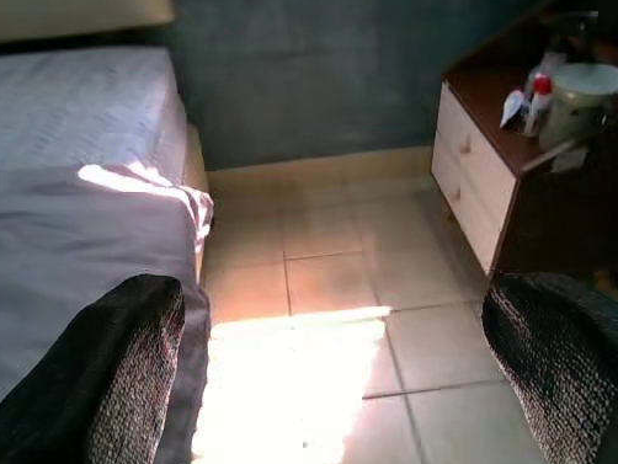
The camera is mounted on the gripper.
(1) Give an estimate of the distance between the spot at [467, 145] and the small red-capped bottle at pixel [542, 102]. Round it. Tell me briefly. (Use 'skip' if it's out of view.)
Solution: 18 cm
(2) how far away is the spot at [592, 307] from the camera in this shot
Round it. Answer in a sentence.
Solution: It's roughly 8 cm from the lens.
(3) From where this photo was taken, how far away is the spot at [49, 106]? Round it. Tell me briefly.
Solution: Looks like 81 cm.
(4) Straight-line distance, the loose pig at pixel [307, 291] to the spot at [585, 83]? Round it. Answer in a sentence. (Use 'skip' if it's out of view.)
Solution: skip
